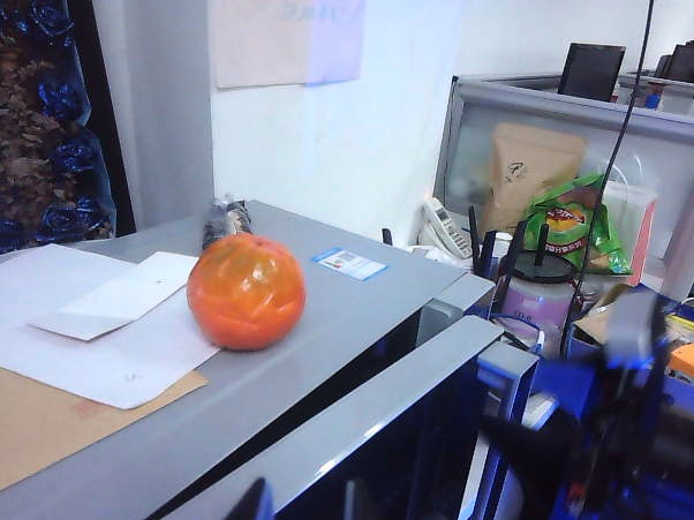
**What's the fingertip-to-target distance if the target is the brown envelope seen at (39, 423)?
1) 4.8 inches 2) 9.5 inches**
2)

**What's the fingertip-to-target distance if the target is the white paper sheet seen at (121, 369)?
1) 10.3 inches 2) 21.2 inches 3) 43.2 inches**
1)

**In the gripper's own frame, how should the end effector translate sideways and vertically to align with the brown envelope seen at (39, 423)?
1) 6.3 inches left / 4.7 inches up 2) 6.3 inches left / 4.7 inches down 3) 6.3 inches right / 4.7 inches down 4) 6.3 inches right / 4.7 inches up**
2)

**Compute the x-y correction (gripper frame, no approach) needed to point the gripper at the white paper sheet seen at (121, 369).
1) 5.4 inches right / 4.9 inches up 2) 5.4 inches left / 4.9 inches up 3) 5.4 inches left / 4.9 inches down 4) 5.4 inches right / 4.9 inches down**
3)

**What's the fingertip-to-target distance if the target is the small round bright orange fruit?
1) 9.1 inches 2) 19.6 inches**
1)

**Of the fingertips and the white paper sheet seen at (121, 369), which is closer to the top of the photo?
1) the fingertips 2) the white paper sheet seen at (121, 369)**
2)

